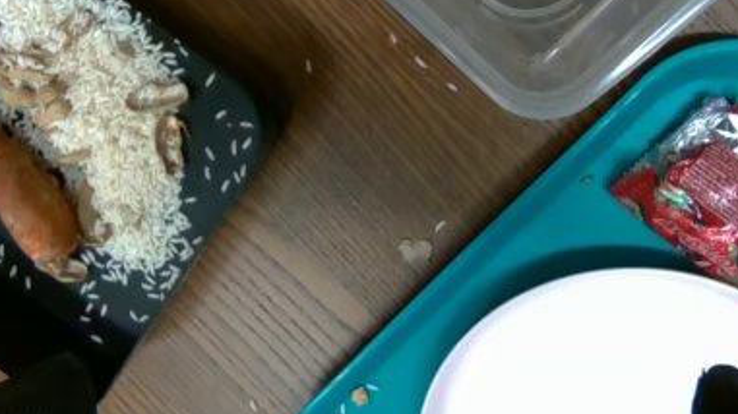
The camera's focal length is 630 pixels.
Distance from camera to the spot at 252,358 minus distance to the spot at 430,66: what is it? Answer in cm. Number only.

5.7

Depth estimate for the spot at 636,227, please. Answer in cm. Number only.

26.5

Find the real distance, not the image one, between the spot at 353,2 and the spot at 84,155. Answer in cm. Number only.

14.8

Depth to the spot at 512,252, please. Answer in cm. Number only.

27.9

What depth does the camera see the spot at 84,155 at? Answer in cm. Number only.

30.4

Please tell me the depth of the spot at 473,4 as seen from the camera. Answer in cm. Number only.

25.8

